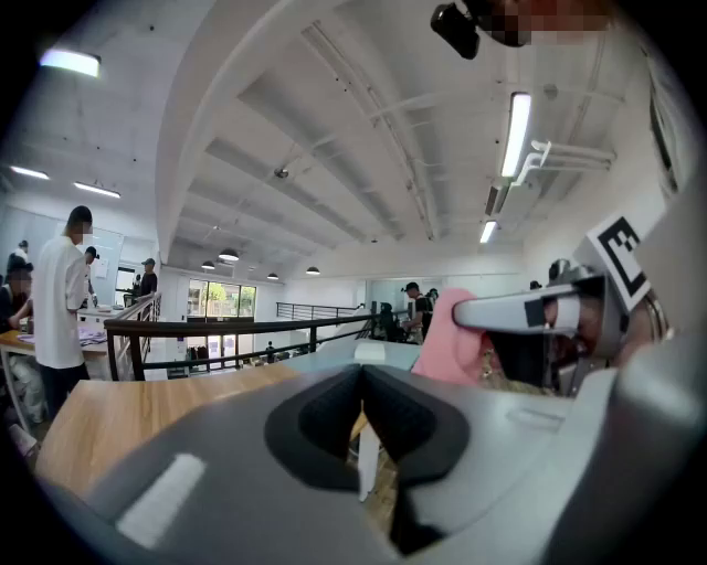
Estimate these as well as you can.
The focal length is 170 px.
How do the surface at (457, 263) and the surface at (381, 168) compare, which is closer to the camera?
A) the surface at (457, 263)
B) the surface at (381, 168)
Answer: B
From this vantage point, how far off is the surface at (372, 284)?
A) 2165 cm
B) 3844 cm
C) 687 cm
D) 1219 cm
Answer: C
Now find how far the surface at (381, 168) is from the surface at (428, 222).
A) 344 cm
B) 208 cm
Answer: B
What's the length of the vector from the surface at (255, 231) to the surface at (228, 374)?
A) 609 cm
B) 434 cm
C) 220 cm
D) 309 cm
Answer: A
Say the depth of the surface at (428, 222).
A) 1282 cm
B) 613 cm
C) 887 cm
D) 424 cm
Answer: D
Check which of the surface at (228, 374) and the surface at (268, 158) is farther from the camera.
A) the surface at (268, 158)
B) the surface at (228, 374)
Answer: A
